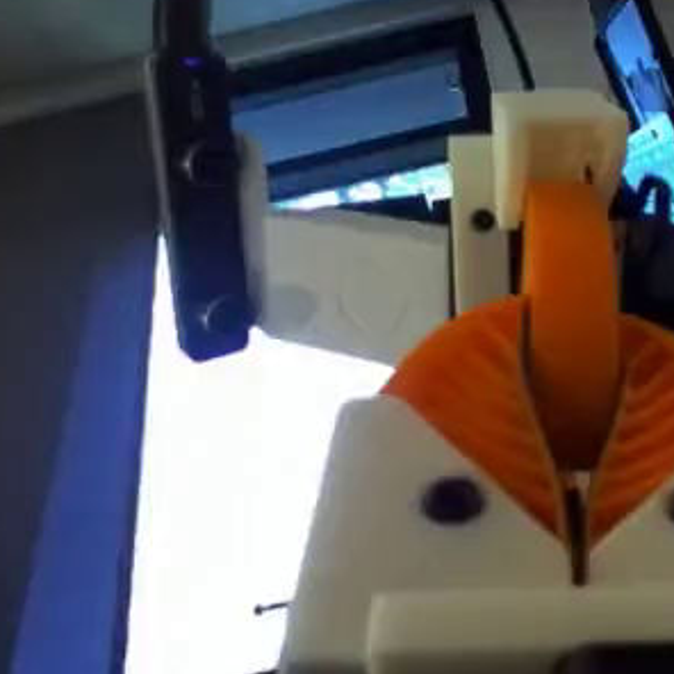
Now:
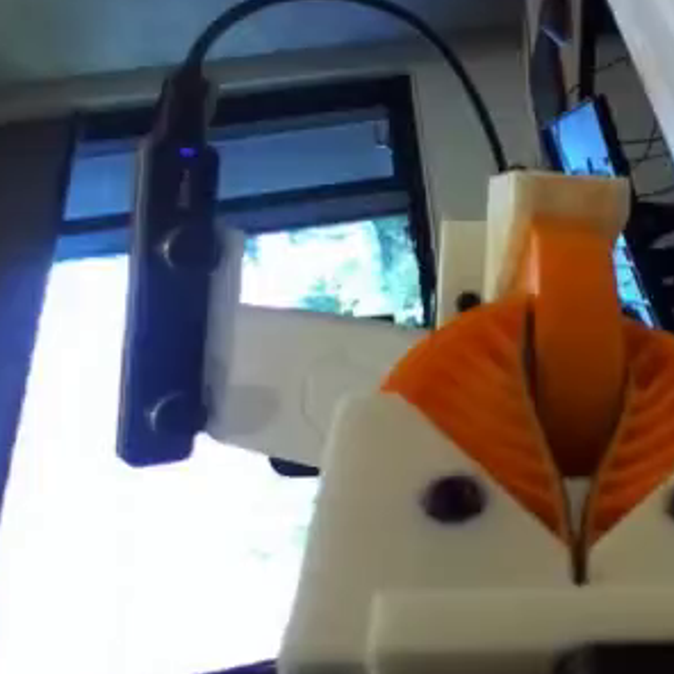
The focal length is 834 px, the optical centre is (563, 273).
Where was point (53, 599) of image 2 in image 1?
[194, 536]
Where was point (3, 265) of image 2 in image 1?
[116, 235]
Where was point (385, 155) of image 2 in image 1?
[458, 98]
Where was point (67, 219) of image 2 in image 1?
hidden
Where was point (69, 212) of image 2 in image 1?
hidden
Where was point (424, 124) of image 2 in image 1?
[494, 61]
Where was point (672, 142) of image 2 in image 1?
out of view
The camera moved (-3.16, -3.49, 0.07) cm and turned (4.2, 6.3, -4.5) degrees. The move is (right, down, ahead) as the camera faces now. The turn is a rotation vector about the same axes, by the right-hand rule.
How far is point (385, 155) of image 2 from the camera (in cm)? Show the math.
In image 1: (458, 98)
Lens distortion: small
Without the rotation = (458, 98) rotated by (-4.2, -6.3, 4.5) degrees = (377, 147)
Parallax in x = 377 - 385 = -8 px, too small to triangulate
Depth by eye ≈ 322.7 cm
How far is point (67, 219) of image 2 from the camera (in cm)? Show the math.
In image 1: hidden, so can't triangulate
Depth by eye ≈ 303.3 cm
